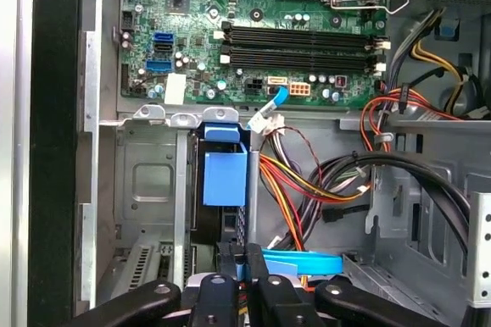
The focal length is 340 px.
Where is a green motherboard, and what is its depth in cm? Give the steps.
Location: (225, 9)
Endpoints: (122, 7), (385, 15)
Apparent span = √((385 − 122)² + (15 − 7)²) = 263 px
Actual span ≈ 24.2 cm
Depth = focal length × actual span / apparent span = 340 × 24.2 / 263 = 31.3 cm
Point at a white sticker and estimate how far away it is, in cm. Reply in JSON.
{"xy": [175, 89], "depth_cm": 24.1}
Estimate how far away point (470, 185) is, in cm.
21.7
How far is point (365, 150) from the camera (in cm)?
32.6
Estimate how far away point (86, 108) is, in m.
0.148
